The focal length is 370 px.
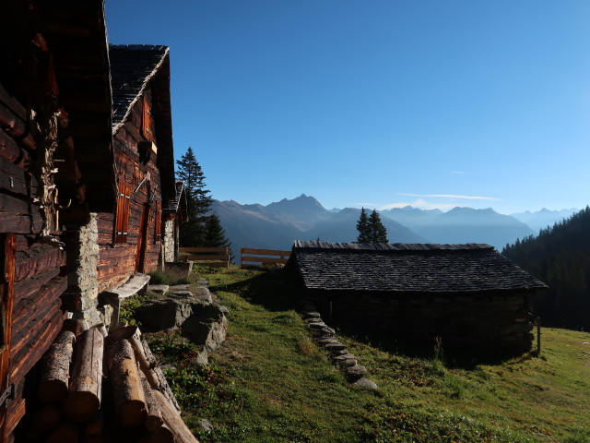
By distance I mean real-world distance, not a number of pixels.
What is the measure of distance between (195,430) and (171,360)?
2.55m

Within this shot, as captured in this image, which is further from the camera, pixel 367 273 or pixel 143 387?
pixel 367 273

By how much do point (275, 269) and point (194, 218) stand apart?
2330 centimetres

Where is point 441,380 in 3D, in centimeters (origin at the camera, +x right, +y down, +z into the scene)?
(410, 447, 1046)

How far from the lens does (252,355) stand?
930 centimetres

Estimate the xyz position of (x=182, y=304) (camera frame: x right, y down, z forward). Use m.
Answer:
(-3.09, 2.26, 10.20)

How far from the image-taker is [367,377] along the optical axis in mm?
9125

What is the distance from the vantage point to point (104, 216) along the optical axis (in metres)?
9.13

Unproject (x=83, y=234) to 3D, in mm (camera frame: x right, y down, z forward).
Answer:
(-4042, 255, 7117)

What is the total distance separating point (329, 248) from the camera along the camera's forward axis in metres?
19.5

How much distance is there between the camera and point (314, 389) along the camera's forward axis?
7906 mm

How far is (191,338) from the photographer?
9.05 metres

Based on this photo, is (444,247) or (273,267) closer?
(444,247)

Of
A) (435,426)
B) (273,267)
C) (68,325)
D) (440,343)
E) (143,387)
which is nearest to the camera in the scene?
(143,387)

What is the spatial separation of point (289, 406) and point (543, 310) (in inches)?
2962

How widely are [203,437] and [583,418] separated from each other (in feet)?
33.6

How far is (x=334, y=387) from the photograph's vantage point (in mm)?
8117

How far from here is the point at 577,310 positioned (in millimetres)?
64562

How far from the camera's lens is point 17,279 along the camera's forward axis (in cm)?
348

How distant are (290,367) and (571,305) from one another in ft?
245

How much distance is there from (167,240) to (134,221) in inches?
341

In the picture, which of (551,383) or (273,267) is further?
(273,267)

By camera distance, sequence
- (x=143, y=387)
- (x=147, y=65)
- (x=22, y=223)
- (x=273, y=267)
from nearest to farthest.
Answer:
(x=22, y=223)
(x=143, y=387)
(x=147, y=65)
(x=273, y=267)
